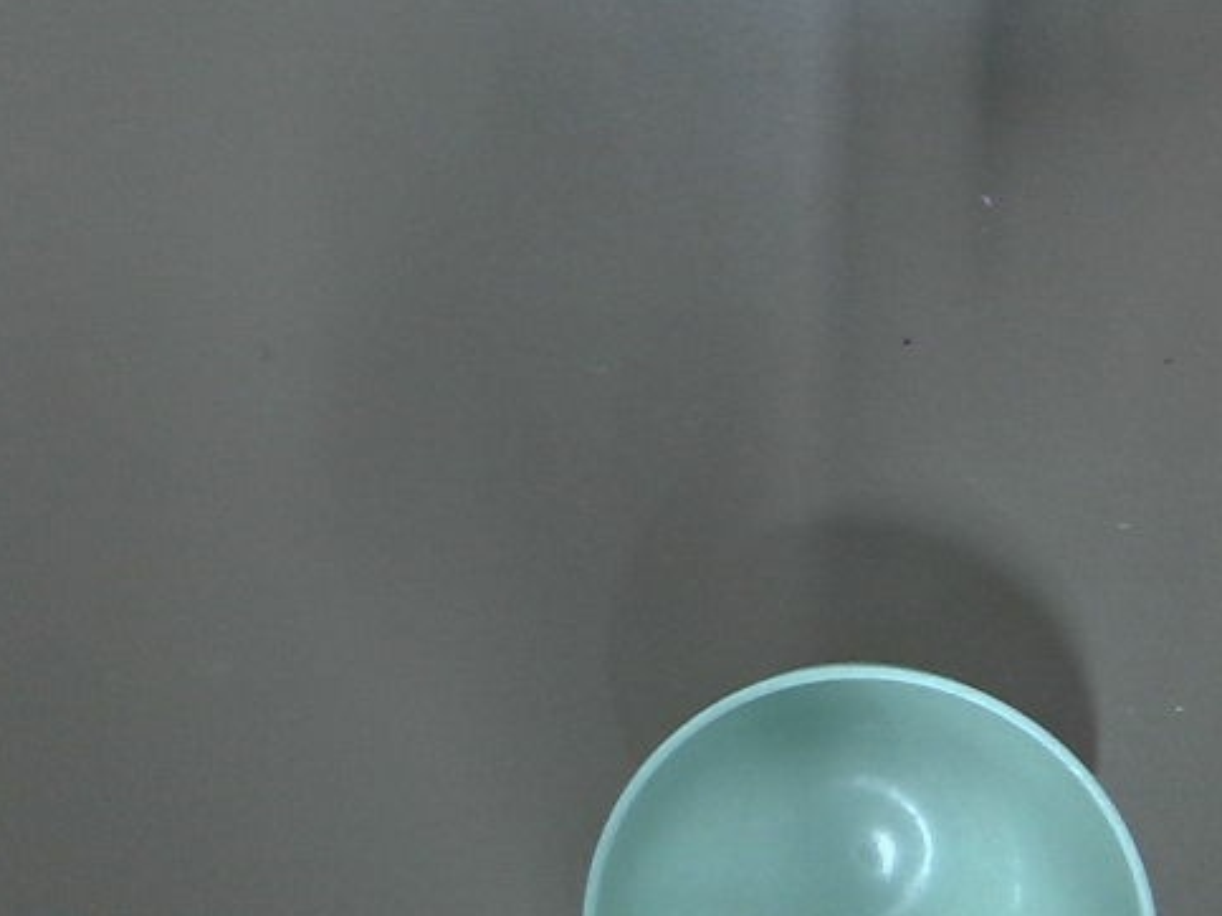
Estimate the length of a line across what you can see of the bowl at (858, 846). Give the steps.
Physical size ≈ 12.5 cm
Opposite edges: (598, 845), (1132, 845)
Apparent size = 1132 − 598 = 534 px
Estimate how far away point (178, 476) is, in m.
0.34
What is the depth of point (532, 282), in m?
0.33
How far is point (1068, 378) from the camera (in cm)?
31.9
